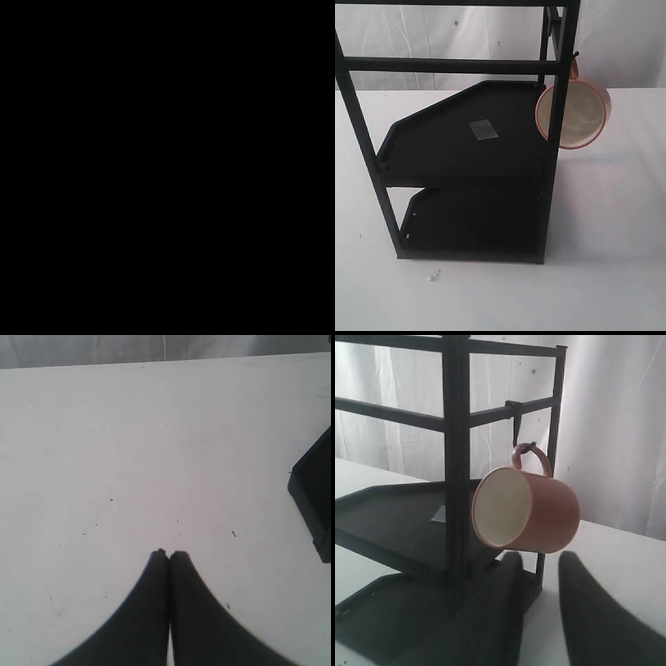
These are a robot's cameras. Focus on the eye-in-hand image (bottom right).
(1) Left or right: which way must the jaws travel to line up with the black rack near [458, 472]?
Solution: left
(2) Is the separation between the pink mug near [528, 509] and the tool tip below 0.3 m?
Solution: yes
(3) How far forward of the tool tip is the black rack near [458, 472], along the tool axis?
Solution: roughly 17.9 cm
